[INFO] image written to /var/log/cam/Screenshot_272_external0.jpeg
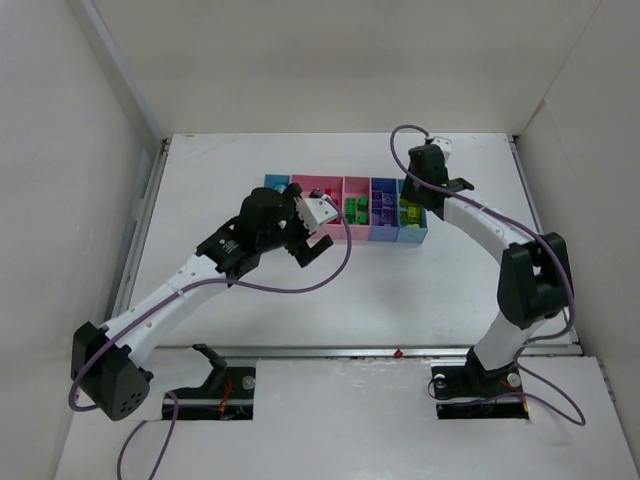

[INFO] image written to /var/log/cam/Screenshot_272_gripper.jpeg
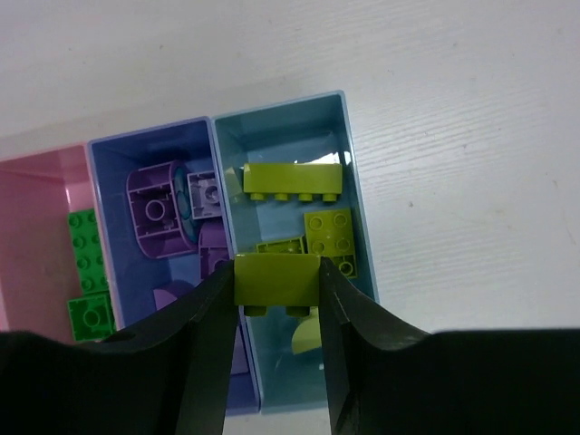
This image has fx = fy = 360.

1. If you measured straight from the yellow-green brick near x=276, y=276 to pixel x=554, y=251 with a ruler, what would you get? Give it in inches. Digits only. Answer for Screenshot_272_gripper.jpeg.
8.6
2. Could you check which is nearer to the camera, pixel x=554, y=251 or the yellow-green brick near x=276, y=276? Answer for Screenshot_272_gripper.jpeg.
yellow-green brick near x=276, y=276
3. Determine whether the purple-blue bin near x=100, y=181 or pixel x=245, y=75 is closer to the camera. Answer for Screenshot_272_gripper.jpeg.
purple-blue bin near x=100, y=181
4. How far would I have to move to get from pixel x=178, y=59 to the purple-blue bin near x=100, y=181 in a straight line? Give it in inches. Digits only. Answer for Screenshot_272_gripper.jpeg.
5.0
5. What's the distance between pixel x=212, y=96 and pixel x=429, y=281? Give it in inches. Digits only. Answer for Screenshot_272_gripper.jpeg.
8.3
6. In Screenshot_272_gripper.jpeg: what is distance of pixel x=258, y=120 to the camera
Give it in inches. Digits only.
8.4
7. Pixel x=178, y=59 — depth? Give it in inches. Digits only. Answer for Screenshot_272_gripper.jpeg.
10.8
